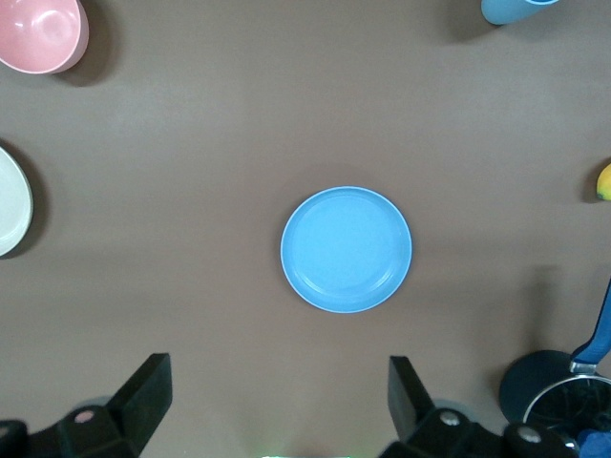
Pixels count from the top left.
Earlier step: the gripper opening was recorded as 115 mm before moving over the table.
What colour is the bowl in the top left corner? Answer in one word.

Pink

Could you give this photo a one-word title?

Tableware

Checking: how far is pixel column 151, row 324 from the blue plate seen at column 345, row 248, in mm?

348

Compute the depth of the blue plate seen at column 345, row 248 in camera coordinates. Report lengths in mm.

581

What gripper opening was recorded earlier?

115 mm

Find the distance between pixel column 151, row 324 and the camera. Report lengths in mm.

616

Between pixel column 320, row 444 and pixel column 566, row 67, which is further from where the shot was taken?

pixel column 320, row 444

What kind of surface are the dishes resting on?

They are on a plain, smooth greyish-beige surface.

